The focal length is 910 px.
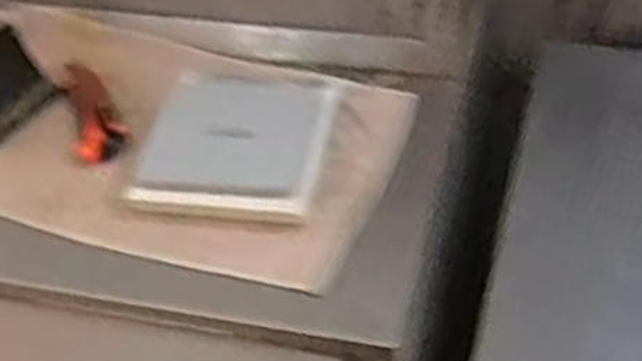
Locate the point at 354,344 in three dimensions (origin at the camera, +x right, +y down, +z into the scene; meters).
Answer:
(0.024, 0.119, 0.655)

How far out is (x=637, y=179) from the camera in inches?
39.06

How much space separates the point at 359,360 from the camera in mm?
655

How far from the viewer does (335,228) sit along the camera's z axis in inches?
28.60

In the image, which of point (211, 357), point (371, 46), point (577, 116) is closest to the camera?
point (211, 357)

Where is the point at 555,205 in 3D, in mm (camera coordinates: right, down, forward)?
(256, 28, 984)

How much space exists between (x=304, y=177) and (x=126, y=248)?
0.155m

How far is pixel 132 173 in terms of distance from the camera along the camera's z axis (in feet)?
2.568

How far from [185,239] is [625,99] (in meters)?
0.634

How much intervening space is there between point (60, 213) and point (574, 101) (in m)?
0.656

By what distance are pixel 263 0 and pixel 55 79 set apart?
220 mm

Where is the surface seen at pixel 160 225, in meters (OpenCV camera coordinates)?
(-0.130, 0.037, 0.741)

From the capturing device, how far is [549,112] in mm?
1111

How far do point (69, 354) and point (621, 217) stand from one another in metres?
0.567

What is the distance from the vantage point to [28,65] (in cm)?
85.7

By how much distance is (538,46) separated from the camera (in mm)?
1151

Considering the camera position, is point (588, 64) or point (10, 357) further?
point (588, 64)

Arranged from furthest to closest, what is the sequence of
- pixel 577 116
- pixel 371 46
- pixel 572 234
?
pixel 577 116, pixel 572 234, pixel 371 46

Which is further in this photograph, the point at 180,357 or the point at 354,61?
the point at 354,61

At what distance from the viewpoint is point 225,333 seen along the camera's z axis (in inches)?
27.25

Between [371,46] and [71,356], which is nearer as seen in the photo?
[71,356]

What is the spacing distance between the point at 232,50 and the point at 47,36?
0.189 metres

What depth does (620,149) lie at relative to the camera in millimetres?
1049
